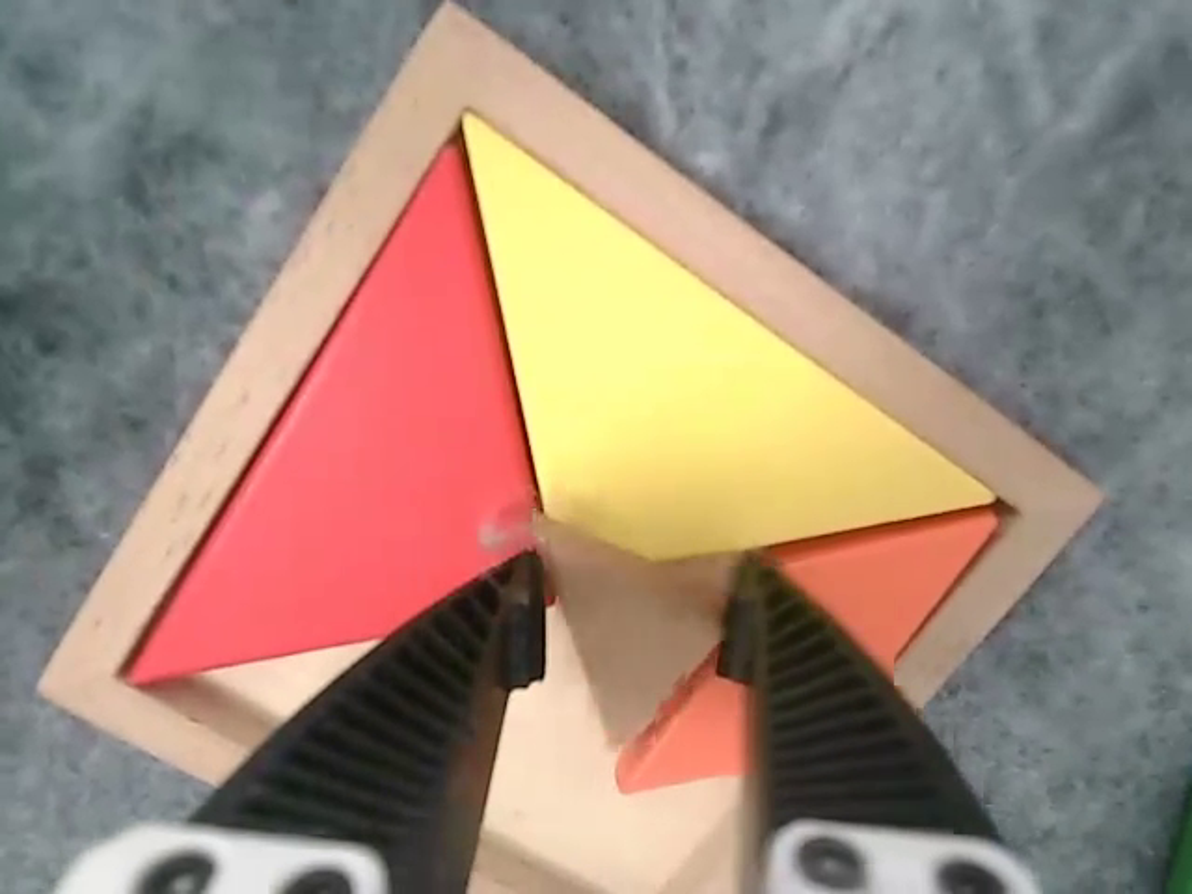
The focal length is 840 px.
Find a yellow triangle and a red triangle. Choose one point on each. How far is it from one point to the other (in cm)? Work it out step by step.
Yellow triangle: pixel (690, 436), depth ≈ 12.8 cm
Red triangle: pixel (358, 511), depth ≈ 13.1 cm
Gap in the image plane ≈ 5.2 cm
Depth gap = 13.1 − 12.8 = 0.3 cm
Distance = √(gap in the image plane² + depth gap²) = √(5.2² + 0.3²) = 5.2 cm
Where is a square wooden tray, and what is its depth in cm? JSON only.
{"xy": [561, 829], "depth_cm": 15.4}
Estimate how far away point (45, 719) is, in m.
0.150
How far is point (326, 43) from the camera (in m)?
0.122
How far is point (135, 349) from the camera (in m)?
0.133
